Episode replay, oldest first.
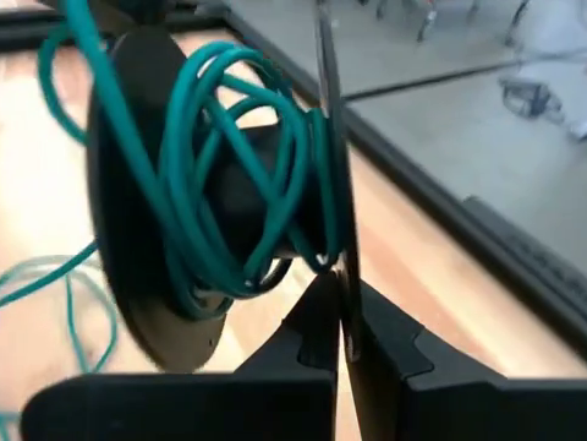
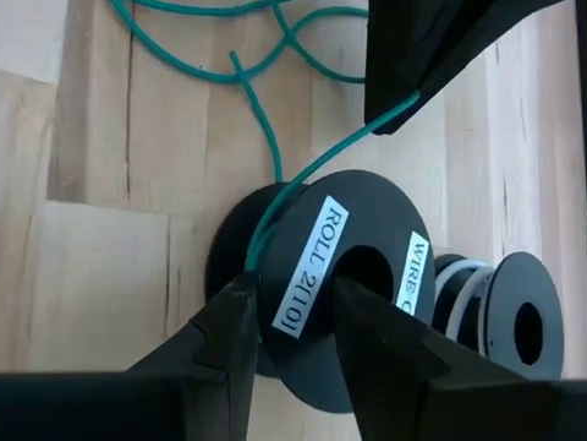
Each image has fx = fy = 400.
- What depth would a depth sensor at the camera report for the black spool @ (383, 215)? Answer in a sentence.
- I'd say 11.9 cm.
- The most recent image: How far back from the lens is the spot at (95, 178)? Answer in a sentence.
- The camera is 10.4 cm from the spot at (95, 178).
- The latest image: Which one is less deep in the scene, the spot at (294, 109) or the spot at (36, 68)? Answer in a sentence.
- It looks like the spot at (36, 68) is nearer.
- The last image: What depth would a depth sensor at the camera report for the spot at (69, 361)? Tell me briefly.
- Roughly 9.6 cm.
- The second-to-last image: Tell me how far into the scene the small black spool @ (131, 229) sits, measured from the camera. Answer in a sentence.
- Its depth is about 7.7 cm.
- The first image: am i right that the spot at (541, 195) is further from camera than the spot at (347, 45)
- No
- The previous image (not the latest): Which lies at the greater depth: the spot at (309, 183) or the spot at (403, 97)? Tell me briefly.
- the spot at (403, 97)
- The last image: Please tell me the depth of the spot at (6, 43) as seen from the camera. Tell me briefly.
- About 9.4 cm from the camera.
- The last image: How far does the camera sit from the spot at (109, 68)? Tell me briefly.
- Looks like 11.0 cm.
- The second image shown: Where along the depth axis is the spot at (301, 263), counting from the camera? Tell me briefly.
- Around 10.2 cm.
